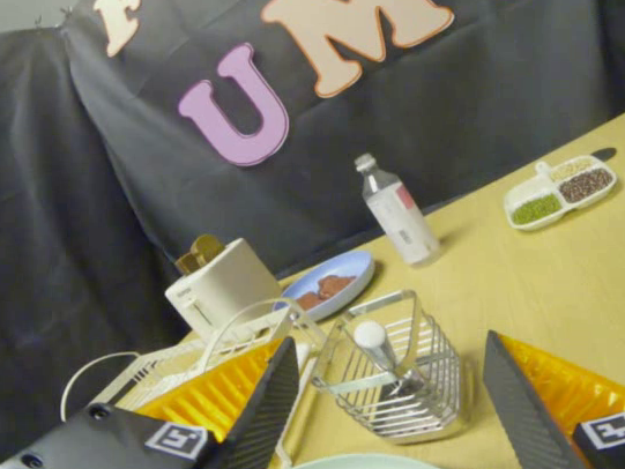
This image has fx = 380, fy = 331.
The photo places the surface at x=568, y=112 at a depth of 60 cm.
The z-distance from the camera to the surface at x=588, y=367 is 19 cm.
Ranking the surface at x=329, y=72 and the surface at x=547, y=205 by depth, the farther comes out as the surface at x=329, y=72.
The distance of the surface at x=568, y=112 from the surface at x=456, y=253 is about 46 cm.
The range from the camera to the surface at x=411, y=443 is 23 cm.
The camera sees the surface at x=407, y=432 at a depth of 22 cm.
